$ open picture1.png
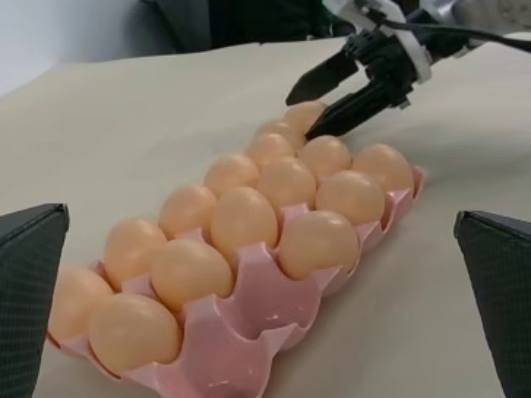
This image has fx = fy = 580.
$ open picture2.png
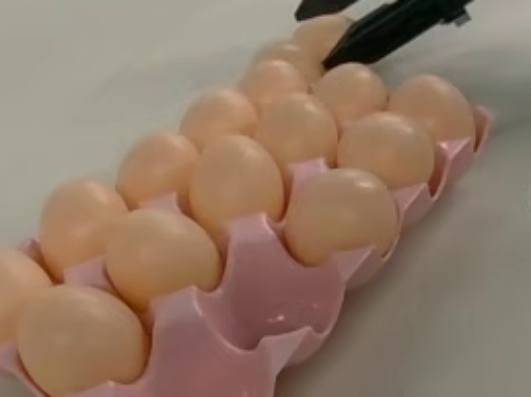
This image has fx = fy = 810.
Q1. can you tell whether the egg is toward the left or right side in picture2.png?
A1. left

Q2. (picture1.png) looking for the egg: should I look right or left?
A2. left

